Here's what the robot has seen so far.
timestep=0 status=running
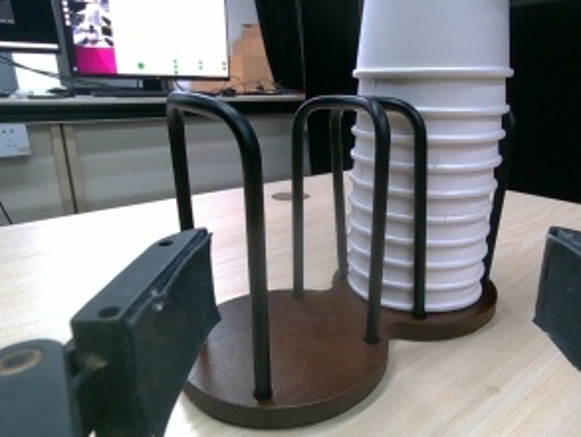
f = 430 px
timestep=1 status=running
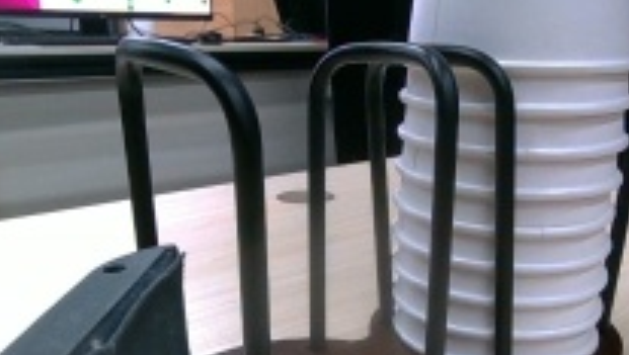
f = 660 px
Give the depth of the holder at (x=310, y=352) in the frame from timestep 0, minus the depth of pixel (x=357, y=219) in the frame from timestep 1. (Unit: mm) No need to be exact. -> -275 mm
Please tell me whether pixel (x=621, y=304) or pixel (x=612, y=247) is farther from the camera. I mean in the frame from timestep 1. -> pixel (x=621, y=304)
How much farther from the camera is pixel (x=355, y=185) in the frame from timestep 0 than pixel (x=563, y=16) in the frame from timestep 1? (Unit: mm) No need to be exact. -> 39 mm
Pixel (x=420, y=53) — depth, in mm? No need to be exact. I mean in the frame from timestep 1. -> roughly 199 mm
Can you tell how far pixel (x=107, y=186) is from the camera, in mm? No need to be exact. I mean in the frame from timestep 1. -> roughly 1552 mm
